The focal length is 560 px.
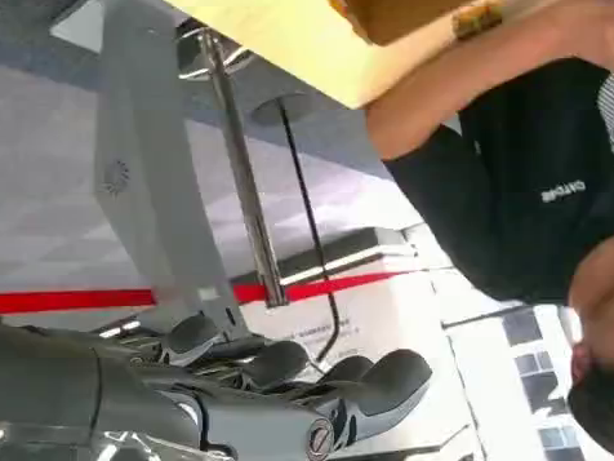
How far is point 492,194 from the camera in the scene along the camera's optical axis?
860 millimetres

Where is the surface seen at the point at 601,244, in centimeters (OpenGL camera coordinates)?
(42.7, -2.1, -84.3)

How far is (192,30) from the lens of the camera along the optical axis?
1678mm

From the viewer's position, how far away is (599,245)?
84.3cm

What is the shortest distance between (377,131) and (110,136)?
84.8 centimetres

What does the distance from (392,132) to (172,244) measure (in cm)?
71.6

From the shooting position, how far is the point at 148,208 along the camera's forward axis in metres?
1.30

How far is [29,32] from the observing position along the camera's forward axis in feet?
4.89

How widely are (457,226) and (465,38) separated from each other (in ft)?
0.93

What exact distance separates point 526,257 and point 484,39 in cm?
35.8

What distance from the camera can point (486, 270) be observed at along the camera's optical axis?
0.88m

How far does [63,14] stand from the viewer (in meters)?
1.43

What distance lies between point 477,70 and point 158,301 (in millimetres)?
909

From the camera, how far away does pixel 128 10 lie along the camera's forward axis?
144.7cm

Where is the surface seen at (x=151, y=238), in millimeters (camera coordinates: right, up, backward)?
(-370, -18, -1304)

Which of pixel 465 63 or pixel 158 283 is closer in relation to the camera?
pixel 465 63

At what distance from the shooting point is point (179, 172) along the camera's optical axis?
141.9cm

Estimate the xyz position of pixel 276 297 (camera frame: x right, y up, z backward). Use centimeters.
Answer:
(-9.3, -20.0, -166.5)

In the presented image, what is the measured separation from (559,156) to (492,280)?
0.21 meters

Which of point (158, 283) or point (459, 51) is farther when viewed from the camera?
point (158, 283)
